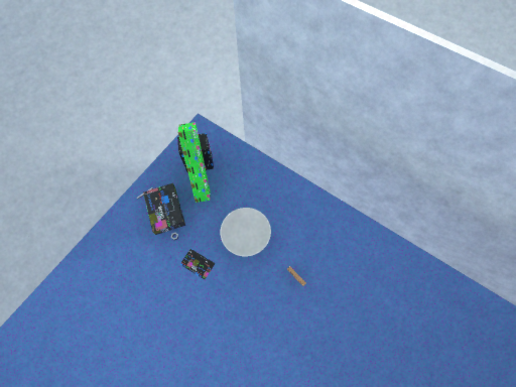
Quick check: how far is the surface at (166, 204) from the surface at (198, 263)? Approximately 19.9 cm
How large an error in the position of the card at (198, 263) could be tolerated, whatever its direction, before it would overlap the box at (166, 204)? Approximately 7.4 cm
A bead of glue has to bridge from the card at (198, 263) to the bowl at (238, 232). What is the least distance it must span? Approximately 6.0 cm
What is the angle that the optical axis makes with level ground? Approximately 67°
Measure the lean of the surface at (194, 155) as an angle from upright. Approximately 31°
